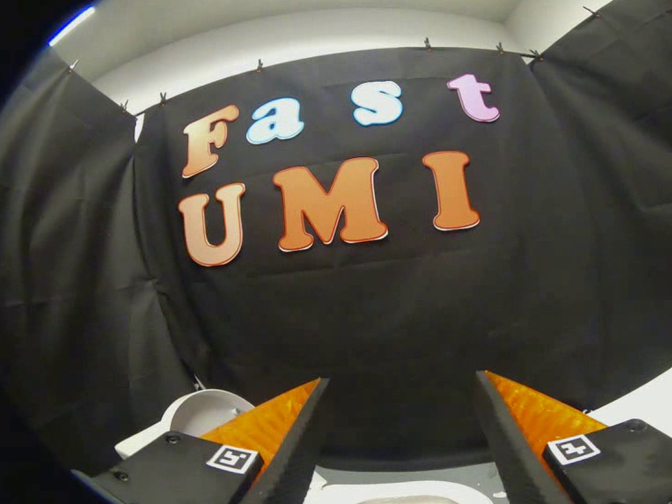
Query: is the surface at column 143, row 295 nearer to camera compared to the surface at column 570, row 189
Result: No.
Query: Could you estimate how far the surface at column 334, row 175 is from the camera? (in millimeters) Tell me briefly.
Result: Around 1081 mm.
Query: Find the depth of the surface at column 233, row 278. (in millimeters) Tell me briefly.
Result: It's about 1118 mm away.
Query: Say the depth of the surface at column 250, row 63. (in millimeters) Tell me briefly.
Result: I'd say 1373 mm.
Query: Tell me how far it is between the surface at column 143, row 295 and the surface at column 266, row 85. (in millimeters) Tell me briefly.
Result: Best guess: 1233 mm.
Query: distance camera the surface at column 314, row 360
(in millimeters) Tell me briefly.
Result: The surface at column 314, row 360 sits about 1024 mm away.
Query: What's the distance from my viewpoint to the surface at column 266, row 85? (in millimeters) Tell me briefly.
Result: Maybe 1263 mm.
